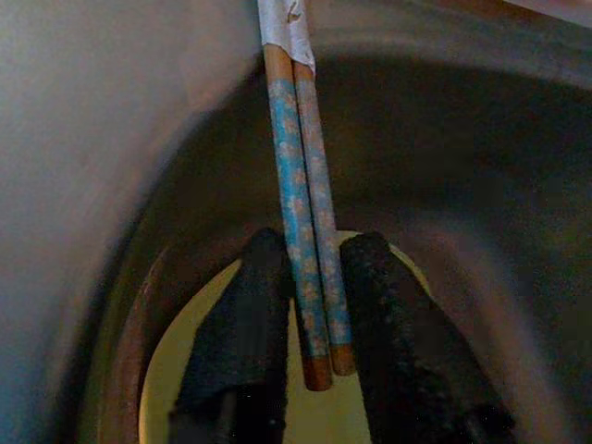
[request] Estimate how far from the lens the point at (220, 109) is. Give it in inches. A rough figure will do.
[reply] 4 inches, roughly.
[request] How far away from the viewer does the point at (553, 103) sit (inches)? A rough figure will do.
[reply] The camera is 8 inches from the point at (553, 103).
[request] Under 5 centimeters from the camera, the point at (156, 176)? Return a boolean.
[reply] False
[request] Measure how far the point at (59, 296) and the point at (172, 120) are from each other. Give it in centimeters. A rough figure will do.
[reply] My estimate is 4 centimeters.
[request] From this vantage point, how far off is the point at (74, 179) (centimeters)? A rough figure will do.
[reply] Depth: 7 centimeters.
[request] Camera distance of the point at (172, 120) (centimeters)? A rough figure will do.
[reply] It's 9 centimeters away.
